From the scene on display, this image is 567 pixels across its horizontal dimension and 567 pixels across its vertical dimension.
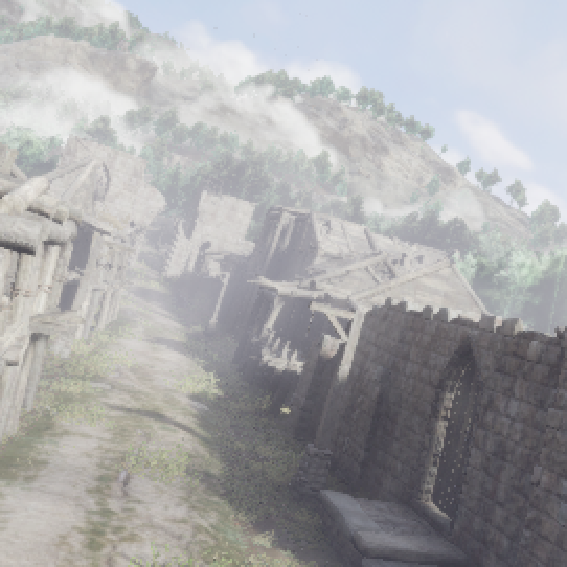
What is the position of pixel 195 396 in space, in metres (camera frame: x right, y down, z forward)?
(-2.86, 3.90, 25.95)

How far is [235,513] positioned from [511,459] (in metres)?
6.11

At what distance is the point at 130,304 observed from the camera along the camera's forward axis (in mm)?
55904

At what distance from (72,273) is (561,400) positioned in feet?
99.6

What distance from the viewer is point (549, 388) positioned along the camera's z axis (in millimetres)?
12861

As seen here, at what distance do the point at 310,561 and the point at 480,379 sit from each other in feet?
16.8

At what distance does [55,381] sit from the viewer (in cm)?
2300

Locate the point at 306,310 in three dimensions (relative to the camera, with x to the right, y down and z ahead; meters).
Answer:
(1.54, 1.29, 36.55)

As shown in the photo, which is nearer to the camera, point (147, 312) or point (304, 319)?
point (304, 319)

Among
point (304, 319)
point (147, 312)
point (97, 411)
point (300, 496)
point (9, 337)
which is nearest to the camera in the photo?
point (9, 337)

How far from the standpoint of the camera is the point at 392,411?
18893 mm

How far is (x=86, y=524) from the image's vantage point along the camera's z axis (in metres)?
12.6

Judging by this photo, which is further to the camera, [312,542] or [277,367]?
[277,367]

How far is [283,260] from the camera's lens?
5583cm

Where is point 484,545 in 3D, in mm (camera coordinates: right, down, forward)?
(4143, 5184, 13735)

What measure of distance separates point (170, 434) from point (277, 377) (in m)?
9.83

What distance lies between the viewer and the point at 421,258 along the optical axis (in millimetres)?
75982

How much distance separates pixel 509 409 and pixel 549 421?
1809mm

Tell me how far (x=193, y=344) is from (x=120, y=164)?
2030cm

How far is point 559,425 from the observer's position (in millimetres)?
11877

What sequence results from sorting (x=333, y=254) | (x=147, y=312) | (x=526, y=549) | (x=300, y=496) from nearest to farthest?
(x=526, y=549) < (x=300, y=496) < (x=333, y=254) < (x=147, y=312)

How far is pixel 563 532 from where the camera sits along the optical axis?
1123 centimetres

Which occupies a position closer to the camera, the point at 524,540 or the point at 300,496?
the point at 524,540
